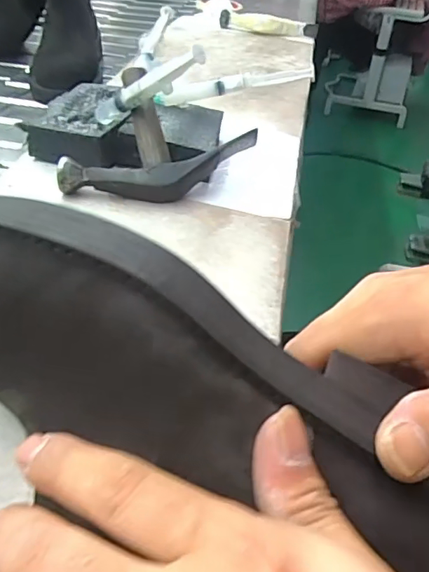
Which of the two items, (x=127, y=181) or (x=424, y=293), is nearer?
(x=424, y=293)

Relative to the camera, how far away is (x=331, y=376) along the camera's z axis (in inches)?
7.84

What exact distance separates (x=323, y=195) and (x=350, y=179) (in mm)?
152

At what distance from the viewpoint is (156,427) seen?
0.17 m

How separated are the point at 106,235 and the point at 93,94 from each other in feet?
1.19

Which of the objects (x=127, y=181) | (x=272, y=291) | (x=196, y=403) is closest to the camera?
(x=196, y=403)

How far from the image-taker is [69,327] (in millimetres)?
185

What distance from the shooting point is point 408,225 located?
6.308 ft

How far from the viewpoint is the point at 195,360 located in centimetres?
18.4

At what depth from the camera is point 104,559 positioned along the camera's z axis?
0.446ft

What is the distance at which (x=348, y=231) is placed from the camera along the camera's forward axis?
74.86 inches

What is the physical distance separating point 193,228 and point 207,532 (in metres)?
0.28

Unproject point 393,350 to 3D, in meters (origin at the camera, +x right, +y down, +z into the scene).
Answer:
(0.071, 0.025, 0.203)

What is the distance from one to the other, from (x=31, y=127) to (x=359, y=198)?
1730 millimetres

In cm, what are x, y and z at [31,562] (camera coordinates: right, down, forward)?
(-4.9, 7.3, 13.6)

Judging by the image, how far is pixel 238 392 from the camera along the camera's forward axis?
18.3cm

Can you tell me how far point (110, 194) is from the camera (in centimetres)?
41.3

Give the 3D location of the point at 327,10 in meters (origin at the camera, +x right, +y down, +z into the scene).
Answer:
(0.498, -1.223, 2.193)

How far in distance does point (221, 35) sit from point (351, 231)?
3.905 feet

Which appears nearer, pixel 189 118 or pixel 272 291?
pixel 272 291

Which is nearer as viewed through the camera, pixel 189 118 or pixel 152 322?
pixel 152 322

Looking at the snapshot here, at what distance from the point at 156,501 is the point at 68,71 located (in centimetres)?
67.2

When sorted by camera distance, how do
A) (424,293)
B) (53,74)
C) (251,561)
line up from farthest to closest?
1. (53,74)
2. (424,293)
3. (251,561)
